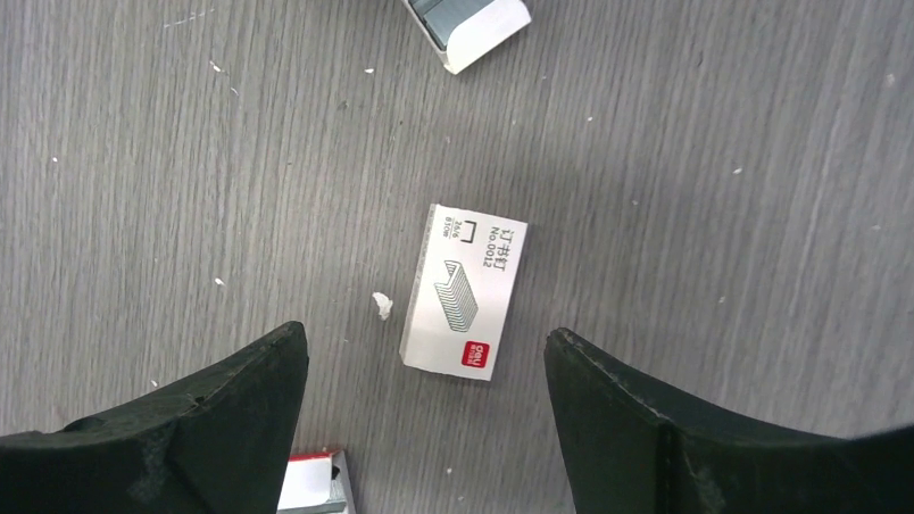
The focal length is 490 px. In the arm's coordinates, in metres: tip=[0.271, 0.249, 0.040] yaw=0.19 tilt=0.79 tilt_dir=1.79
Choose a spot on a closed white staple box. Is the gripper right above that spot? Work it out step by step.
Closed white staple box: at (464, 292)
Going straight down, the gripper lands at: (425, 331)
Error right in the image ≈ 0.012 m
Error up in the image ≈ 0.013 m
Image right, in the arm's axes = (cos(yaw), sin(yaw)) = (cos(0.19), sin(0.19)) = (0.982, 0.189)
Image up, in the arm's axes = (-sin(yaw), cos(yaw)) = (-0.189, 0.982)
Move = error right · image right + error up · image up = 0.012 · (0.982, 0.189) + 0.013 · (-0.189, 0.982) = (0.009, 0.015) m
Target = tip + move = (0.271, 0.249) + (0.009, 0.015) = (0.280, 0.264) m
Length of the move = √(0.009² + 0.015²) = 0.017 m
Lined up (within 0.02 m)? 0.017 < 0.02, so yes
